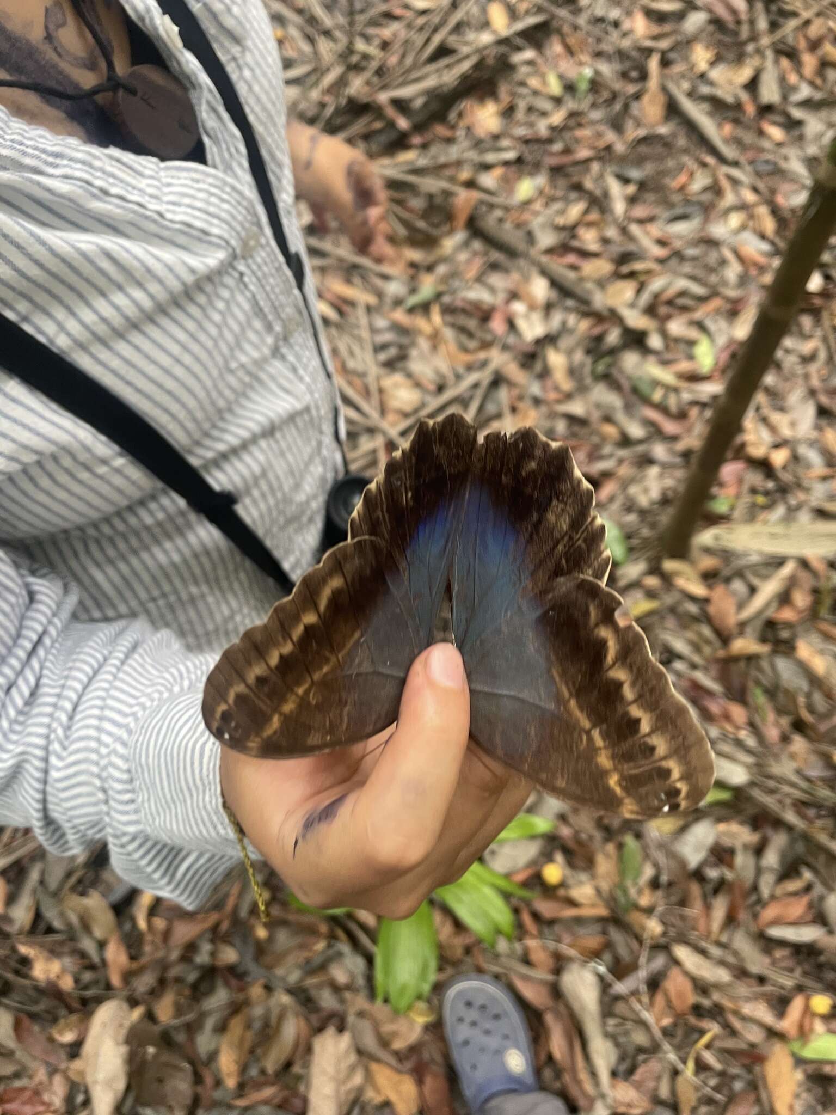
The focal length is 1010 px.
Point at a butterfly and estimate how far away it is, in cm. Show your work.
Position in the image: (502, 620)
Opposite edges: (296, 584), (702, 731)
Size in pixels = √((702 - 296)² + (731 - 584)²) = 432 px
True size ≈ 11.1 cm
Depth = focal length × true size / size in pixels = 1010 × 11.1 / 432 = 26.0 cm
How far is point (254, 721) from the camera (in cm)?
24.0
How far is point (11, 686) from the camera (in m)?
0.305
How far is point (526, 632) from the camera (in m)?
0.269
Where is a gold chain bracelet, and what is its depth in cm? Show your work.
Position in the image: (247, 864)
Opposite edges: (224, 801), (266, 922)
Size in pixels = √((266 - 224)² + (922 - 801)²) = 128 px
True size ≈ 3.7 cm
Depth = focal length × true size / size in pixels = 1010 × 3.7 / 128 = 29.2 cm
